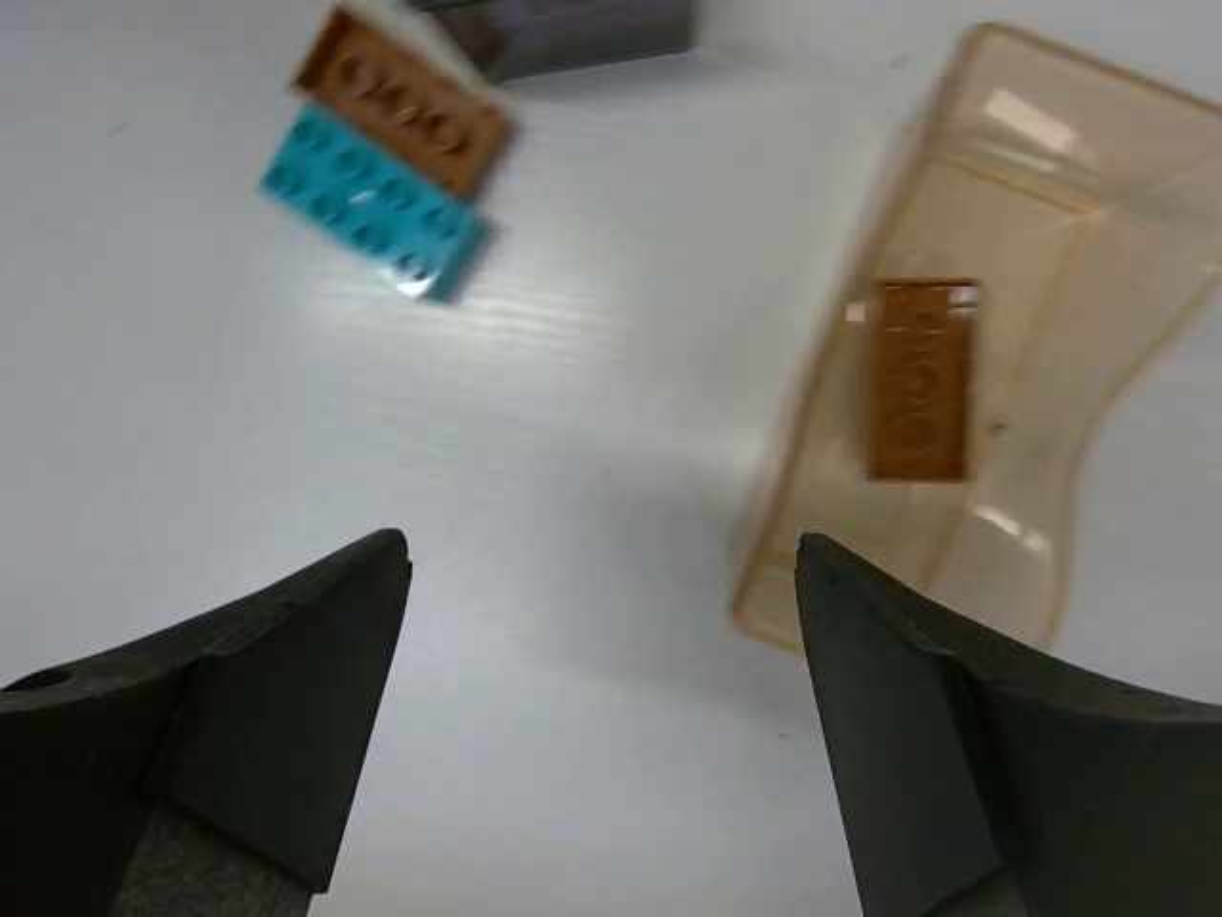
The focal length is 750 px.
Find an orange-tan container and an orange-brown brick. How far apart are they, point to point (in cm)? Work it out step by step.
Orange-tan container: at (1070, 251), depth ≈ 23.8 cm
Orange-brown brick: at (403, 100), depth ≈ 23.8 cm
Difference in the image plane ≈ 21.9 cm
Depth difference = 23.8 - 23.8 = 0.0 cm
Distance = √(difference in the image plane² + depth difference²) = √(21.9² + 0.0²) = 21.9 cm
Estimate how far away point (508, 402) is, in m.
0.256
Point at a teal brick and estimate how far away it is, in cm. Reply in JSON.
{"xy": [373, 201], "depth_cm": 23.1}
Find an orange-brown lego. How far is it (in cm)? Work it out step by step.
Location: (927, 375)
Opposite edges: (913, 481), (928, 279)
Apparent size = √((928 - 913)² + (481 - 279)²) = 203 px
True size ≈ 6.3 cm
Distance from the camera = focal length × true size / apparent size = 750 × 6.3 / 203 = 23.3 cm
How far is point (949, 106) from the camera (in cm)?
21.9
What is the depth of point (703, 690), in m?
0.265
